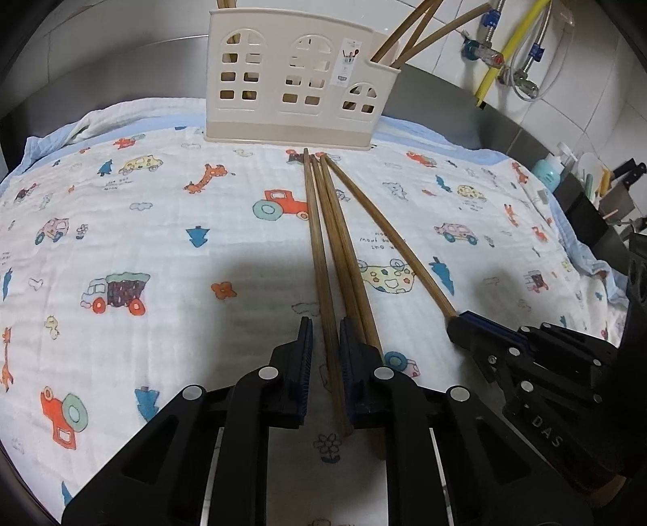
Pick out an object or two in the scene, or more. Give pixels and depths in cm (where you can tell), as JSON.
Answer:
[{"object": "white cartoon-print cloth", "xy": [140, 250], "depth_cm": 12.9}, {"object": "yellow hose", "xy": [510, 45]}, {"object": "cream house-shaped utensil holder", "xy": [292, 80], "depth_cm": 18.4}]

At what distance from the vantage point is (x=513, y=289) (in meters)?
0.191

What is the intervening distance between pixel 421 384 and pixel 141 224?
0.688ft

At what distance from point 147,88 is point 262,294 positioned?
0.330m

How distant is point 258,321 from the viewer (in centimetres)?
12.5

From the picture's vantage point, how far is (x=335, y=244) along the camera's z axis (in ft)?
0.546

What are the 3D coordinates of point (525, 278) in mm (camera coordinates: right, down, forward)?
(216, 19, 206)

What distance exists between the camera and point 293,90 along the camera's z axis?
19.3cm

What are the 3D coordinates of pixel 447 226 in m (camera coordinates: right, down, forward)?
(0.116, -0.034, 0.218)

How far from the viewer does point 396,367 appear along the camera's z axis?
126mm

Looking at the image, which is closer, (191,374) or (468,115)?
(191,374)

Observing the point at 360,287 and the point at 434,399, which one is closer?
the point at 434,399

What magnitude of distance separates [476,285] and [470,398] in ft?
0.476

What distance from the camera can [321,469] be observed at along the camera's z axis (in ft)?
0.282

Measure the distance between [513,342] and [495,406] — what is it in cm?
5.5

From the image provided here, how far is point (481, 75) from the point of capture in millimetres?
312

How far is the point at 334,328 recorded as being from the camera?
0.434 feet

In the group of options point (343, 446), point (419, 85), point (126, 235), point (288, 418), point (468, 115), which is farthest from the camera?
point (468, 115)
